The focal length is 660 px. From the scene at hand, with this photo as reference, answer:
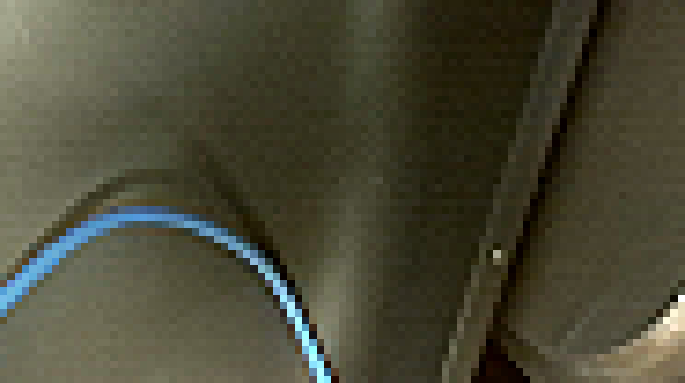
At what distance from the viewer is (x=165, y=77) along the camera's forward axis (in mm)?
167

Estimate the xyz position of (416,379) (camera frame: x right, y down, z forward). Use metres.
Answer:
(0.022, 0.057, 0.204)

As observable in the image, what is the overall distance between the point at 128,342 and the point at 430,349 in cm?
8.8

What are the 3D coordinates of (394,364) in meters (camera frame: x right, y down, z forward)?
(0.016, 0.054, 0.207)

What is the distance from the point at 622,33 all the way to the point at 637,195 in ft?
0.125

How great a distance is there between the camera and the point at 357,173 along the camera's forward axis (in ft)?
0.632

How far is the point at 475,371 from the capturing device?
19.7 centimetres

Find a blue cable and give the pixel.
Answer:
(239, 246)

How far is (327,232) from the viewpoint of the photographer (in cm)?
19.7

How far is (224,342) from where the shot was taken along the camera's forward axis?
194 millimetres

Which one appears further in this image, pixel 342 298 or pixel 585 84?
pixel 342 298

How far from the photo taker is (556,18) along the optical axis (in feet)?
0.515

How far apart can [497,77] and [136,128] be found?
3.70 inches

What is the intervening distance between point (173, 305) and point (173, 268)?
11 mm

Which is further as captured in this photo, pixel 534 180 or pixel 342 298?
pixel 342 298

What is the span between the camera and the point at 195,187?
0.178 meters

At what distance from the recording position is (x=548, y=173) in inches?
6.95
